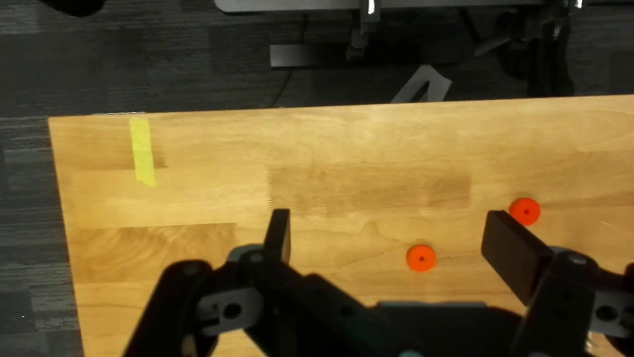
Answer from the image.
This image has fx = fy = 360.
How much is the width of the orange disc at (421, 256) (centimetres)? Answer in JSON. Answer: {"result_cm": 3.8}
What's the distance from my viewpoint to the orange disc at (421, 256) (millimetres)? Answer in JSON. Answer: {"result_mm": 490}
